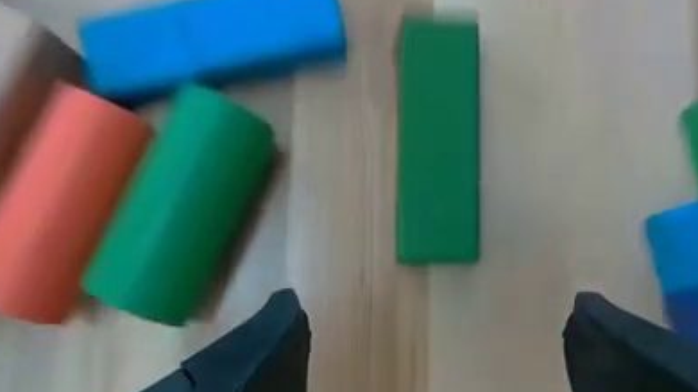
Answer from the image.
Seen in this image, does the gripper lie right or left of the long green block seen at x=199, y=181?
right

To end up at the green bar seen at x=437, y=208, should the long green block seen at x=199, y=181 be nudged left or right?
right

